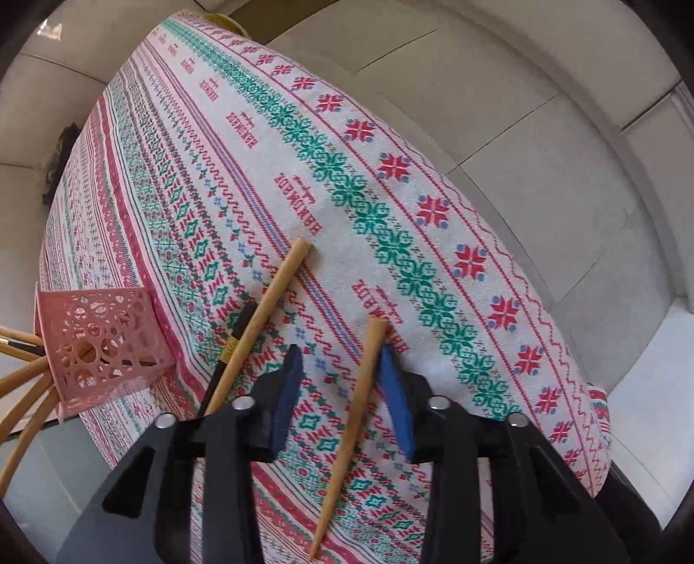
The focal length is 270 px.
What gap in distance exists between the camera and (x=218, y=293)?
5.86 inches

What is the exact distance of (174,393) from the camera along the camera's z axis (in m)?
0.170

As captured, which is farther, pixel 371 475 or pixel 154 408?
pixel 154 408

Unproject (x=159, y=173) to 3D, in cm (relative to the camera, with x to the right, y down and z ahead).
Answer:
(-14.8, -9.3, 16.7)

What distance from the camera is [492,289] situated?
0.360ft

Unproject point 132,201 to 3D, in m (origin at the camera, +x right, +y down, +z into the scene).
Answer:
(-0.189, -0.078, 0.178)

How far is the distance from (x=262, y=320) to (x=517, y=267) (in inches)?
5.35

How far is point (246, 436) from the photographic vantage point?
0.065 meters

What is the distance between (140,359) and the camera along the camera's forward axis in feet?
0.461

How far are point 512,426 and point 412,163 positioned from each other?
121 mm

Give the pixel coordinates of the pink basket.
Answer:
[104, 347]

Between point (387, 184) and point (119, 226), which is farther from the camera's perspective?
point (119, 226)

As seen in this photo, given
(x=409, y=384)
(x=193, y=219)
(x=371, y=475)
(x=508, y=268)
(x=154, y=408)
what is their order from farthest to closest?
(x=154, y=408) > (x=193, y=219) > (x=371, y=475) > (x=508, y=268) > (x=409, y=384)

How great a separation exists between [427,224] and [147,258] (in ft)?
0.665

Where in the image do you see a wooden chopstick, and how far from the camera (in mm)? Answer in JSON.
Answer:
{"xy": [362, 391], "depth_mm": 127}

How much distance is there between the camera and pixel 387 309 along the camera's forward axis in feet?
0.407

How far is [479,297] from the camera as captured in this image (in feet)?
0.367

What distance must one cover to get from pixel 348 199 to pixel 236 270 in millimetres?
74

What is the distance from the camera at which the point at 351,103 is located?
0.417 feet
